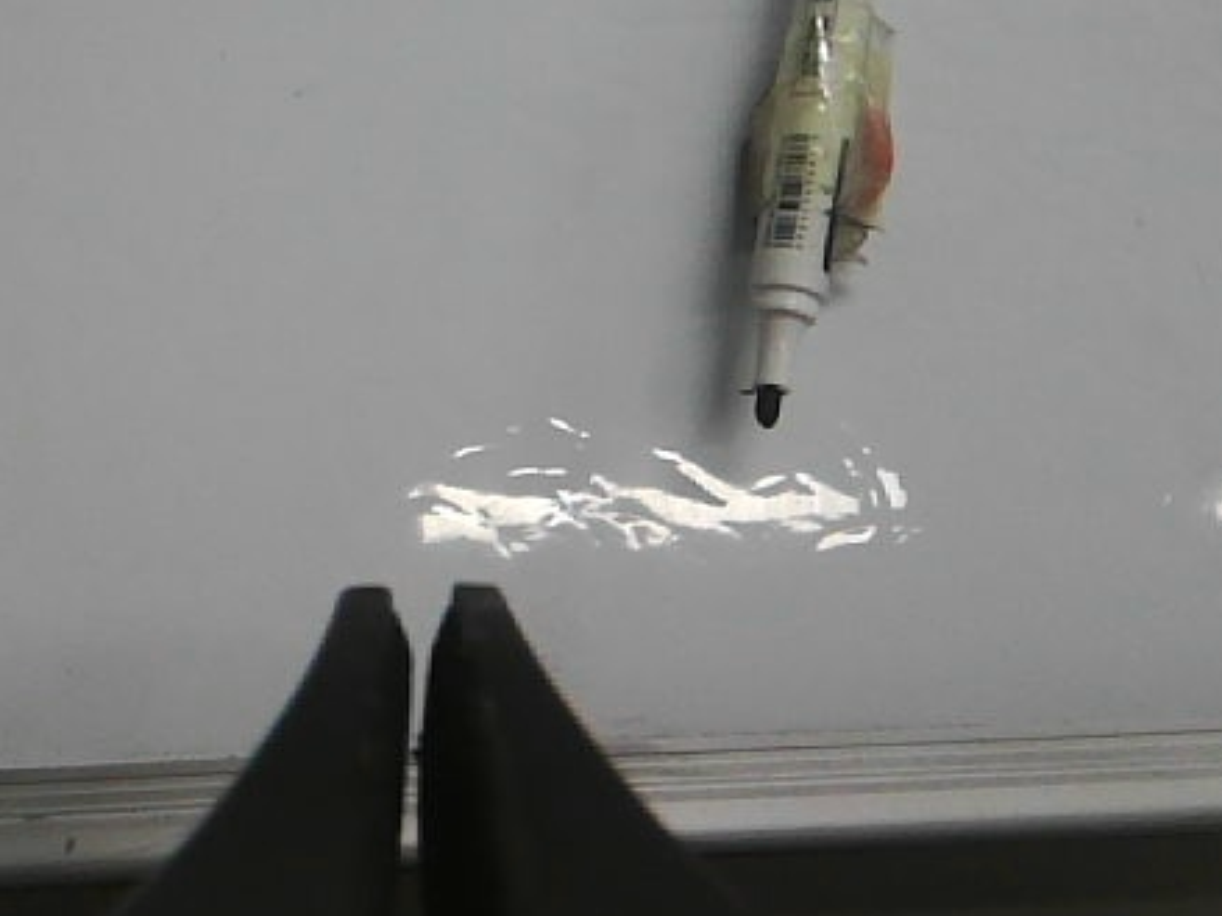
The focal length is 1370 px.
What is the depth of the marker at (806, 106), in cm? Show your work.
Real span ~ 2.7 cm
Edges: (762, 105), (887, 108)
Span in the image = sqrt((887 - 762)**2 + (108 - 105)**2) = 125 px
Depth = focal length * real span / span in the image = 1370 * 2.7 / 125 = 29.6 cm
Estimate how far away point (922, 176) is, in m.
0.298
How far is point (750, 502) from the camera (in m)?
0.280
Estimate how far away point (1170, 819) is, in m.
0.269
